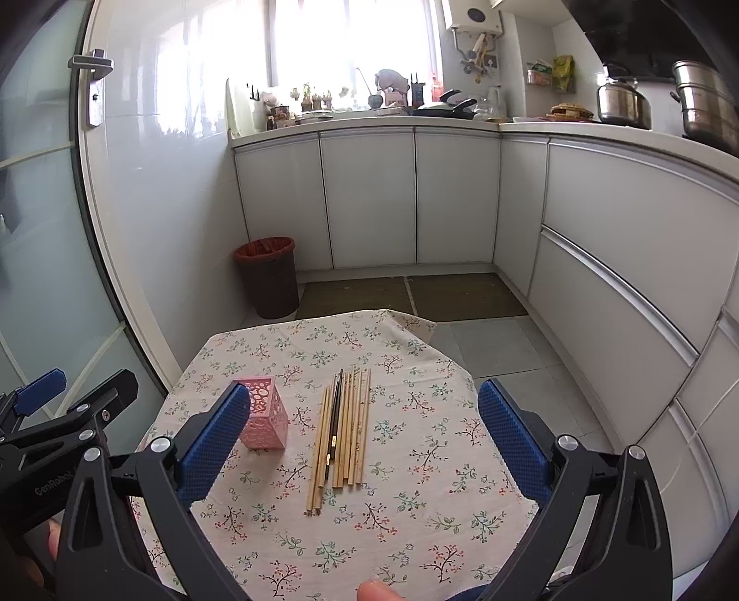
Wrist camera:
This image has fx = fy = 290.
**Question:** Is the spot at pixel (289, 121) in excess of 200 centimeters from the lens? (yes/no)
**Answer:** no

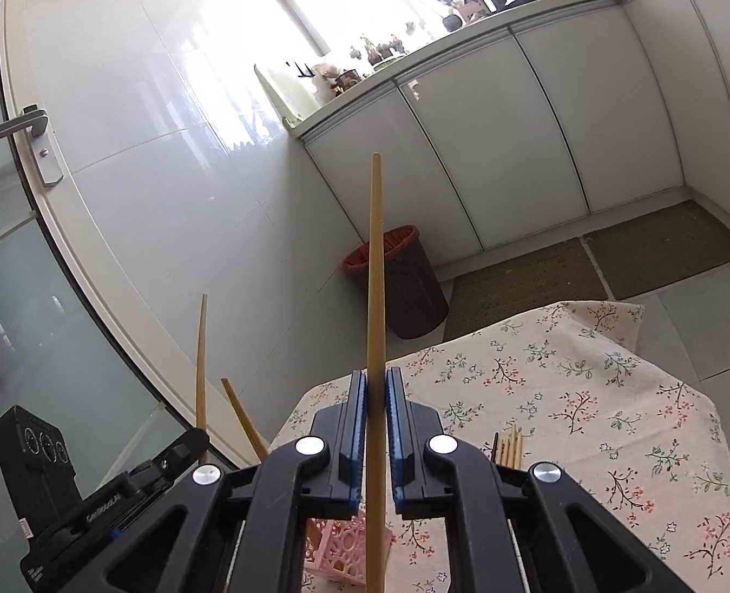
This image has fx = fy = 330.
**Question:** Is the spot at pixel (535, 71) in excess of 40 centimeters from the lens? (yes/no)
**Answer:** yes

